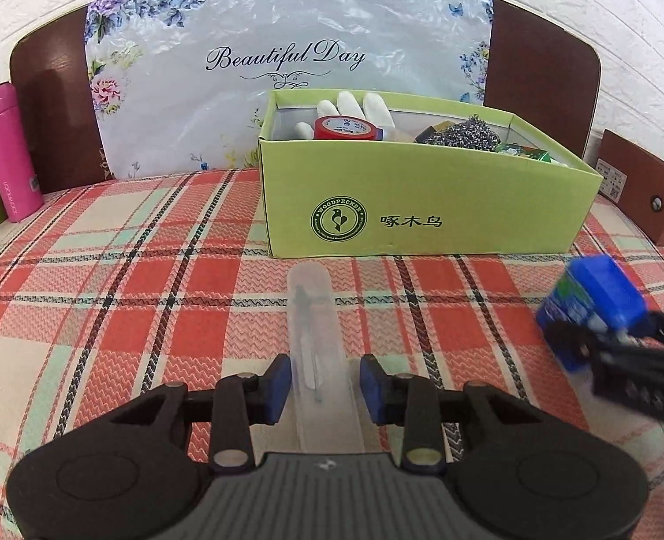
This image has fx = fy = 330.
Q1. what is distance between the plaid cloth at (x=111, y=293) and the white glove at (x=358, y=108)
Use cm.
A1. 26.9 cm

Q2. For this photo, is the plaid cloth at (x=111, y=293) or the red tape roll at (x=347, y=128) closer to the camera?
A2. The plaid cloth

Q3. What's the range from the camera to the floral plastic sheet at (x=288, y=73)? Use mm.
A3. 313 mm

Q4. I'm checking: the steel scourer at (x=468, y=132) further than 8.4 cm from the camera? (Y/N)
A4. Y

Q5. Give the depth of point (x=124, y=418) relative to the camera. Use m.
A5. 0.066 m

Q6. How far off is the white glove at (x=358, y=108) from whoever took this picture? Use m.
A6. 0.291 m

